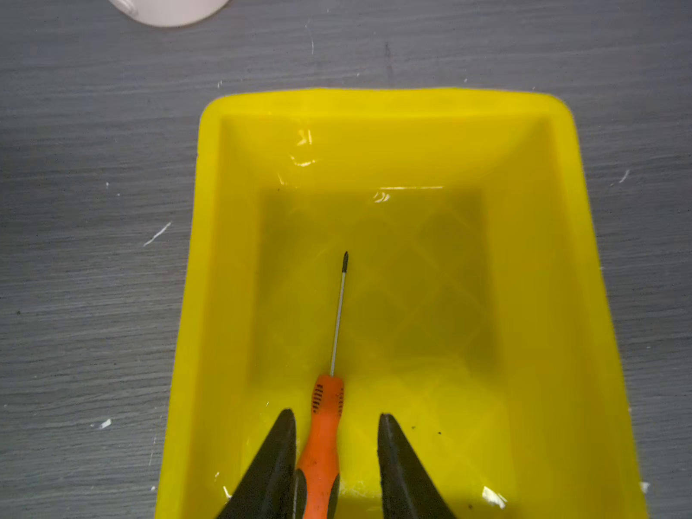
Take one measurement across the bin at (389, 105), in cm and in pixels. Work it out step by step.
Actual size ≈ 17.1 cm
Opposite edges: (182, 303), (608, 303)
Size in pixels = 608 - 182 = 426 px
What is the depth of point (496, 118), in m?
0.14
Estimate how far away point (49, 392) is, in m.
0.18
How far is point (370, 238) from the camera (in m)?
0.19
